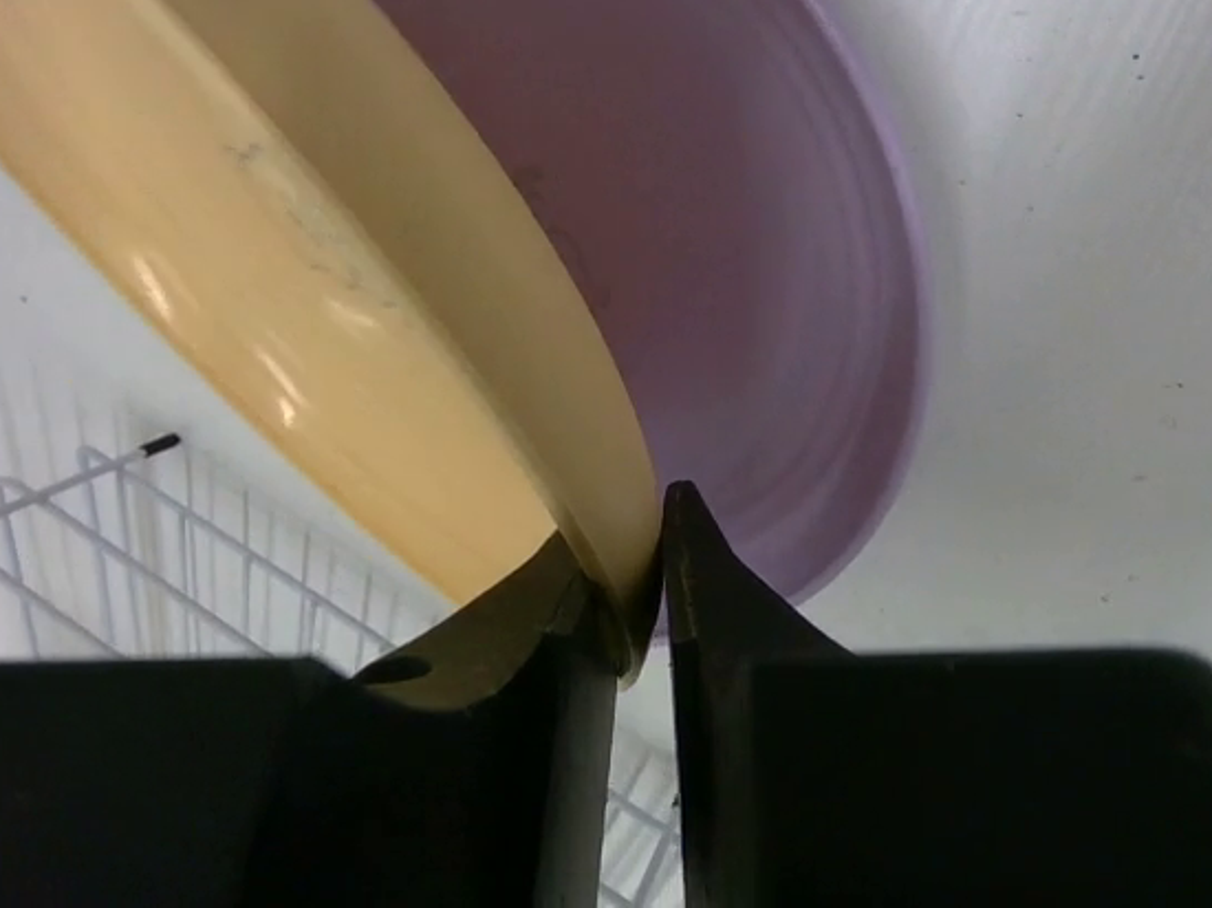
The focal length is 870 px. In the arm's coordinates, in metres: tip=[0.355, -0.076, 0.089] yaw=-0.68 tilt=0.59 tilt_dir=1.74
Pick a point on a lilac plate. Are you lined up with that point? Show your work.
Lilac plate: pixel (659, 82)
Where the gripper would land: (775, 351)
Gap right in the picture ~ -0.026 m
Gap up in the picture ~ 0.057 m
Picture right, in the arm's axes = (cos(yaw), sin(yaw)) = (cos(-0.68), sin(-0.68)) = (0.778, -0.629)
Picture up, in the arm's axes = (-sin(yaw), cos(yaw)) = (0.629, 0.778)
Move = gap right * picture right + gap up * picture up = -0.026 * (0.778, -0.629) + 0.057 * (0.629, 0.778) = (0.016, 0.061) m
Goal = tip + move = (0.355, -0.076) + (0.016, 0.061) = (0.371, -0.015) m
Distance to move = sqrt(0.016**2 + 0.061**2) = 0.063 m
Lined up (within 0.02 m)? 0.063 >= 0.02, so no
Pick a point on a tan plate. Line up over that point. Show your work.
Tan plate: pixel (351, 168)
Where the gripper would land: (775, 351)
Gap right in the picture ~ -0.006 m
Gap up in the picture ~ 0.067 m
Picture right, in the arm's axes = (cos(yaw), sin(yaw)) = (cos(-0.68), sin(-0.68)) = (0.778, -0.629)
Picture up, in the arm's axes = (-sin(yaw), cos(yaw)) = (0.629, 0.778)
Move = gap right * picture right + gap up * picture up = -0.006 * (0.778, -0.629) + 0.067 * (0.629, 0.778) = (0.037, 0.056) m
Goal = tip + move = (0.355, -0.076) + (0.037, 0.056) = (0.392, -0.020) m
Distance to move = sqrt(0.037**2 + 0.056**2) = 0.067 m
Already lined up (within 0.02 m)? 0.067 >= 0.02, so no
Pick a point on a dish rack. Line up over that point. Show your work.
Dish rack: pixel (139, 556)
Where the gripper would land: (775, 351)
Gap right in the picture ~ -0.303 m
Gap up in the picture ~ -0.168 m
Picture right, in the arm's axes = (cos(yaw), sin(yaw)) = (cos(-0.68), sin(-0.68)) = (0.778, -0.629)
Picture up, in the arm's axes = (-sin(yaw), cos(yaw)) = (0.629, 0.778)
Move = gap right * picture right + gap up * picture up = -0.303 * (0.778, -0.629) + (-0.168) * (0.629, 0.778) = (-0.341, 0.060) m
Goal = tip + move = (0.355, -0.076) + (-0.341, 0.060) = (0.014, -0.016) m
Distance to move = sqrt((-0.341)**2 + 0.060**2) = 0.346 m
Already lined up (within 0.02 m)? 0.346 >= 0.02, so no
